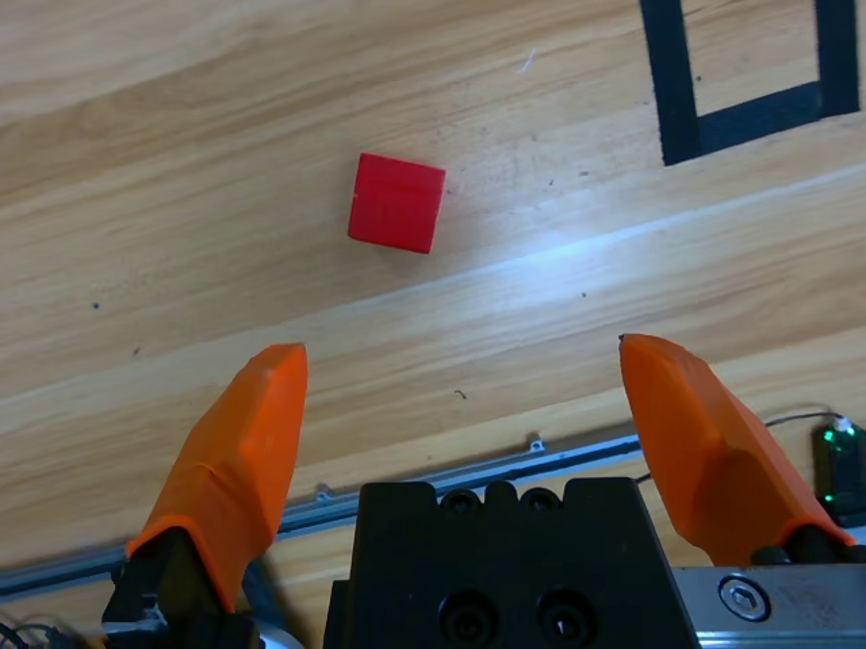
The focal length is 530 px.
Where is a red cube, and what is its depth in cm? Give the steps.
Pixel: (398, 195)
Edges: (387, 245), (404, 161)
Apparent size = sqrt((404 - 387)^2 + (245 - 161)^2) = 86 px
True size ≈ 3.9 cm
Distance = focal length * true size / apparent size = 530 * 3.9 / 86 = 24.0 cm
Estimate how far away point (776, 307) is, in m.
0.30
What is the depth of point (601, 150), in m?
0.28
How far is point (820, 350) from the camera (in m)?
0.31
